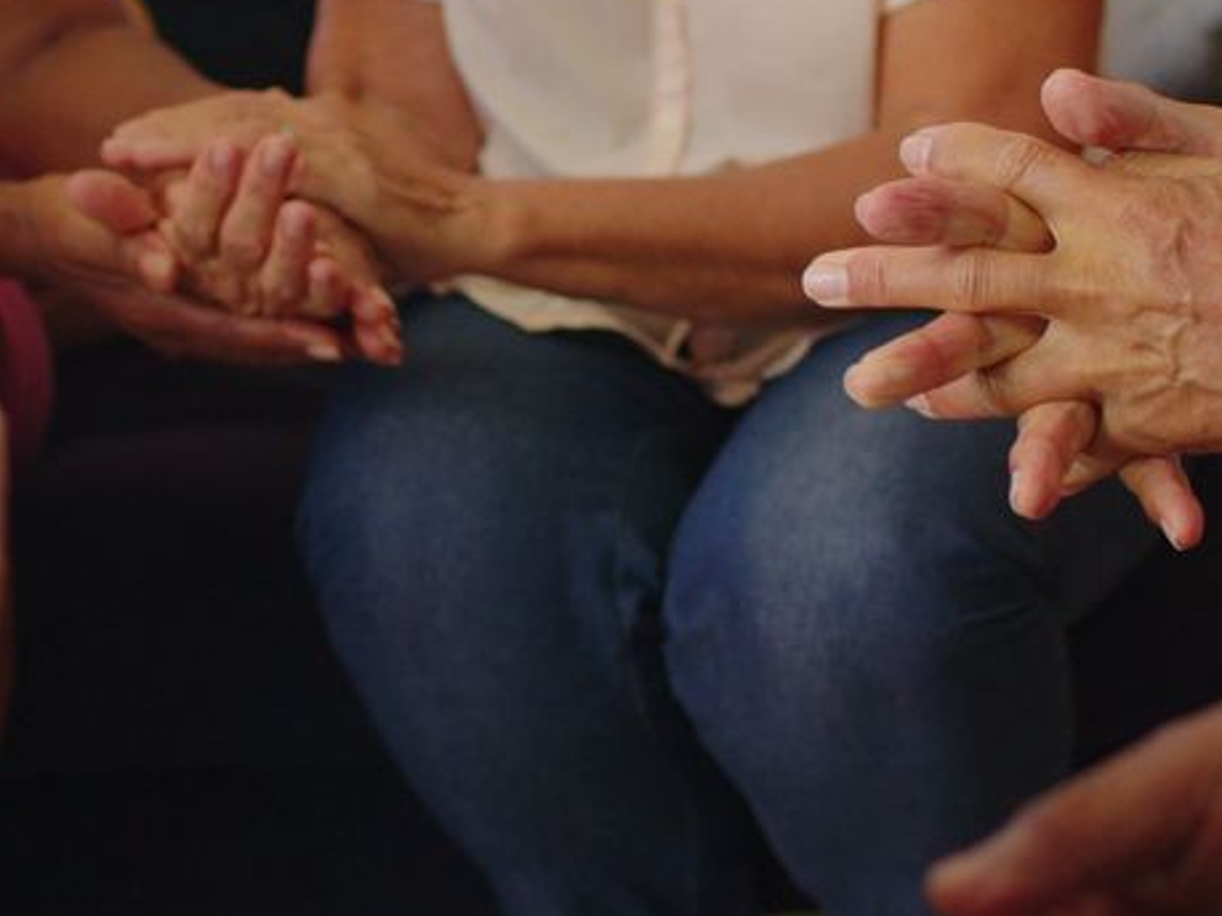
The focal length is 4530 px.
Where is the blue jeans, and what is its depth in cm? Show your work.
Location: (693, 637)
Edges: (307, 504), (1066, 757)
Apparent span = sqrt((1066 - 307)**2 + (757 - 504)**2) = 800 px
Real span ~ 41.0 cm
Distance from the camera = focal length * real span / apparent span = 4530 * 41.0 / 800 = 232.2 cm
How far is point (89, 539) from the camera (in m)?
2.45
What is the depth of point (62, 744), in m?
2.47
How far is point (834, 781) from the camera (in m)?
2.25
